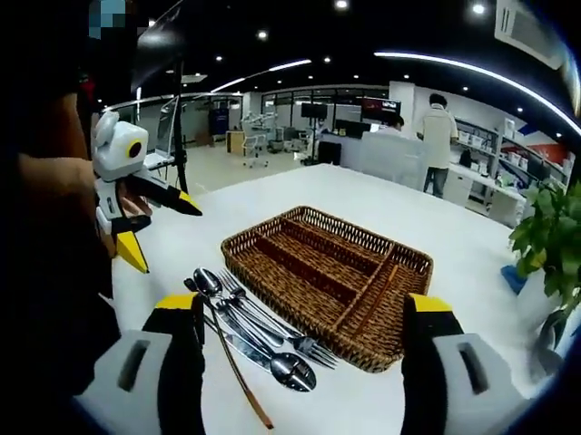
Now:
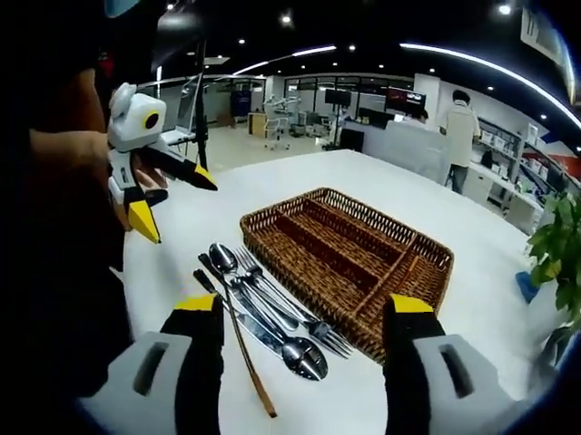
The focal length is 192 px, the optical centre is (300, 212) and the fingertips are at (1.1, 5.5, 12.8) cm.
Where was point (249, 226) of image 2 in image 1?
[230, 249]
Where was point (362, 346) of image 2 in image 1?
[347, 356]
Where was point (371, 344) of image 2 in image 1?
[355, 354]
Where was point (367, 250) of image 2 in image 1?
[345, 264]
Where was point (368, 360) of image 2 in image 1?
[354, 369]
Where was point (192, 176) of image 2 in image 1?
[177, 202]
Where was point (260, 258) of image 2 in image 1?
[243, 280]
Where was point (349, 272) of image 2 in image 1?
[328, 287]
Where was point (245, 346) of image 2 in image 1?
[236, 364]
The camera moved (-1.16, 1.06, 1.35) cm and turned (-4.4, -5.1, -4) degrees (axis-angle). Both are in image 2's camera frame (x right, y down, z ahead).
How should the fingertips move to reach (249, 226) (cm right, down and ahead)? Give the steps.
Match in image 1: (230, 249)
Lens distortion: small
Corrected for the turn = (230, 249) rotated by (4.4, 5.1, 4) degrees = (248, 229)
Disparity in y = 229 − 226 = 3 px, too small to triangulate
Depth ≈ 36.2 cm
Right of the camera ≈ -10.0 cm
Down from the camera ≈ 2.7 cm
From the fingertips = (right, down, depth) − fingertips = (-10.0, 2.7, 36.2) − (1.1, 5.5, 12.8) = (-11.1, -2.8, 23.4) cm
If I closed now, would that point be between the fingertips? no
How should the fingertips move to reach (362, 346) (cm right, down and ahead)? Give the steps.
Match in image 1: (347, 356)
Lens distortion: too large to triangulate
Depth ≈ 18.4 cm
Right of the camera ≈ 7.6 cm
Down from the camera ≈ 16.5 cm
From the fingertips = (right, down, depth) − fingertips = (7.6, 16.5, 18.4) − (1.1, 5.5, 12.8) = (6.5, 11.0, 5.6) cm
If I closed now, would that point be between the fingertips? no
